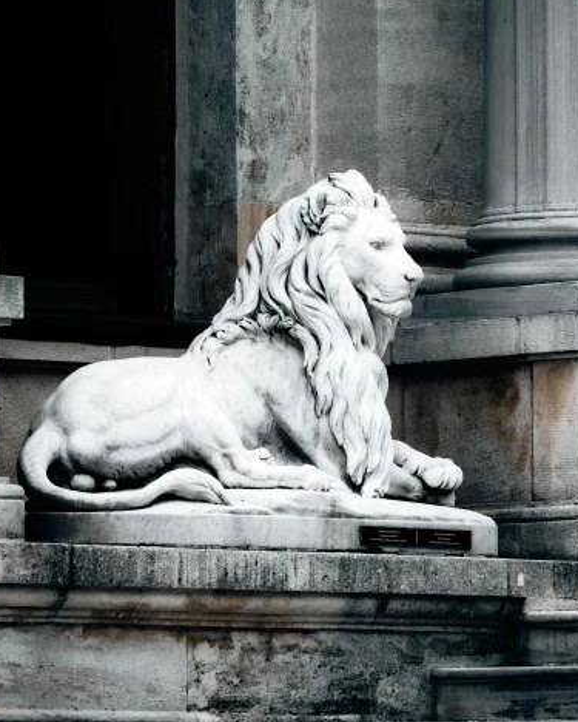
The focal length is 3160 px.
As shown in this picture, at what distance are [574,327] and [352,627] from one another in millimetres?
2061

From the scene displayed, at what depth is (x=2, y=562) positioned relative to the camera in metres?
13.2

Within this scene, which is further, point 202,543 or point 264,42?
point 264,42

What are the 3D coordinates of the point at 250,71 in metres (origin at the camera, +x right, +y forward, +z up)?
(-0.20, 16.61, 1.52)

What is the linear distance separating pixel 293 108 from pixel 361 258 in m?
2.42

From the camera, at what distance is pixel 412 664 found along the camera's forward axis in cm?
1424

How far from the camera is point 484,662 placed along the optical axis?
1454cm

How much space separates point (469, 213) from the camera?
16.8 meters

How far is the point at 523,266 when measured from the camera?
51.8ft

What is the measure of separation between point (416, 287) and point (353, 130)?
56.2 inches

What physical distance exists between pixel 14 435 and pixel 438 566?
2280 millimetres

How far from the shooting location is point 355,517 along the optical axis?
46.8ft

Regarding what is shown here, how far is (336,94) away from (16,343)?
8.18 ft

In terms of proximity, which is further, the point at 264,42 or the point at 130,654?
the point at 264,42

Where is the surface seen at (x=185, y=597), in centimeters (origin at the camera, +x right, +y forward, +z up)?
(-44, 1364, -102)

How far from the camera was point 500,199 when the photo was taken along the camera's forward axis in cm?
1606

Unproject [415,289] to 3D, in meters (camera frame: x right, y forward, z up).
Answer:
(0.61, 15.19, 0.34)

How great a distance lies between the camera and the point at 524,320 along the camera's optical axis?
15.3 metres

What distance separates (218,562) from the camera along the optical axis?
13.7 m

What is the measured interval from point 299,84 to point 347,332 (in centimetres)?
265
